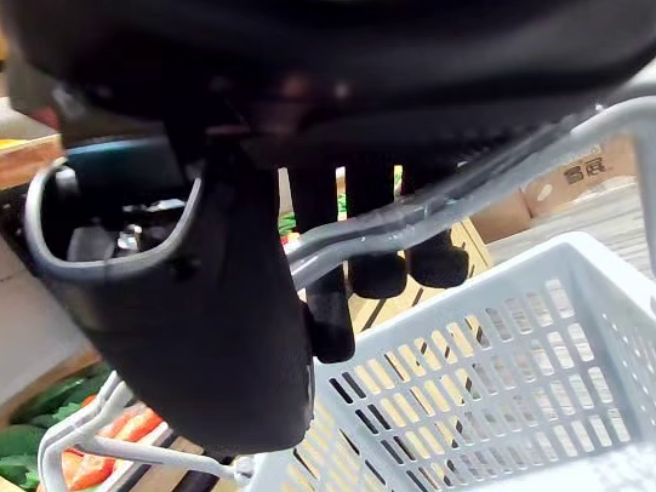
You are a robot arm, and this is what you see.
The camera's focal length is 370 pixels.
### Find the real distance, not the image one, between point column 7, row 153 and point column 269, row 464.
71.2 centimeters.

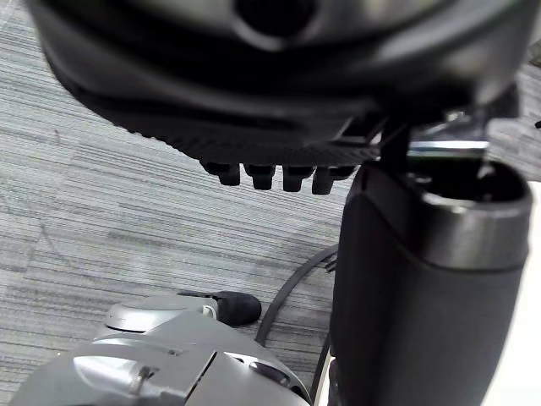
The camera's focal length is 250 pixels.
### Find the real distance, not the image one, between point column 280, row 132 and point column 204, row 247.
58.2 centimeters.

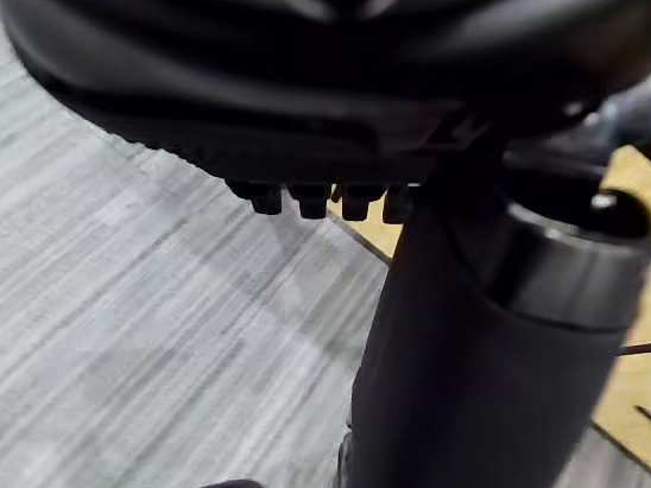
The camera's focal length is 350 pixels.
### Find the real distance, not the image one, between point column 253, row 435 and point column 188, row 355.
17.4 centimeters.

